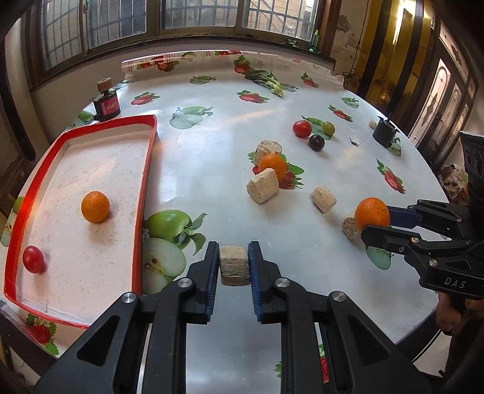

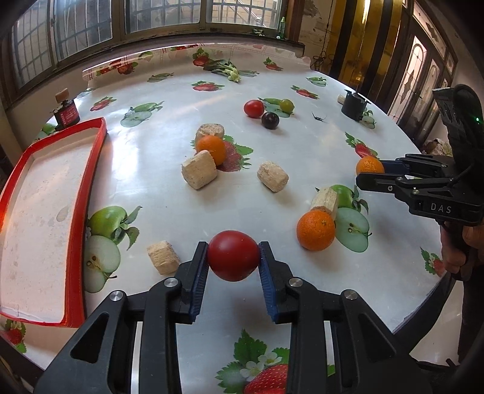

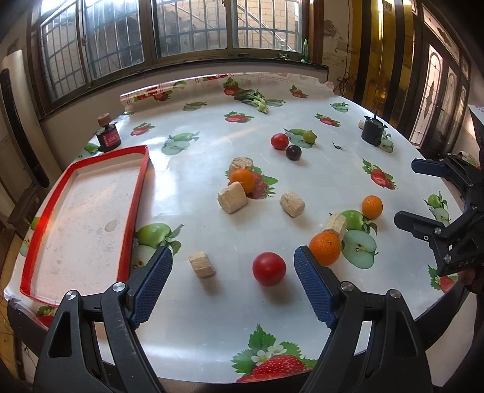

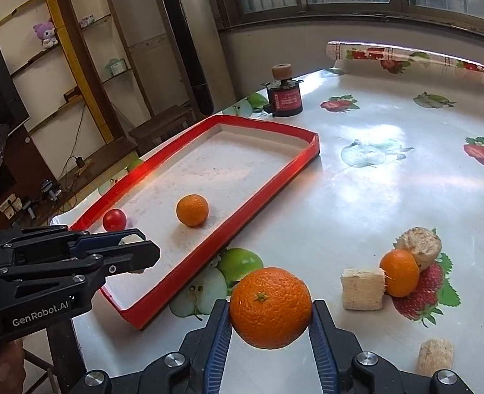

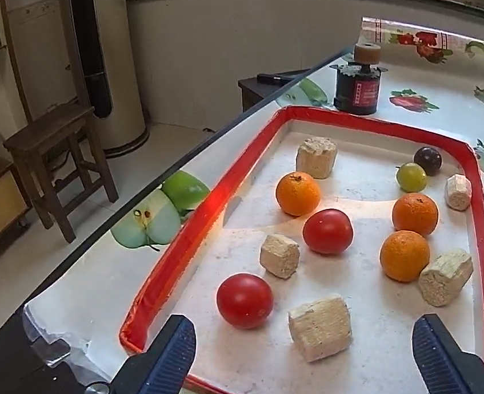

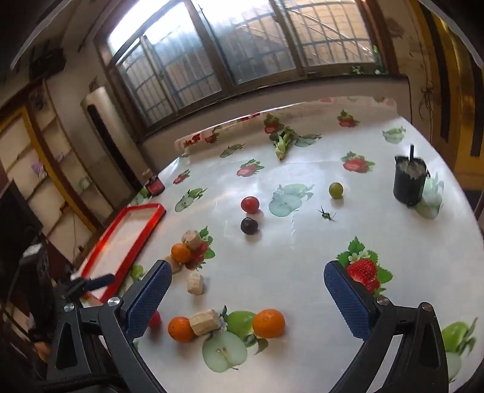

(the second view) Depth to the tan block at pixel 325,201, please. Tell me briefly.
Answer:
16.2 cm from the camera.
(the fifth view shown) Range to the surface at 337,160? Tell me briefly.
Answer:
Roughly 33.3 cm.
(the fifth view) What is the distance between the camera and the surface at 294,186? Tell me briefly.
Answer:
Looks like 26.2 cm.
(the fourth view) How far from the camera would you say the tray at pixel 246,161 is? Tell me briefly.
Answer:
It's about 36.6 cm away.
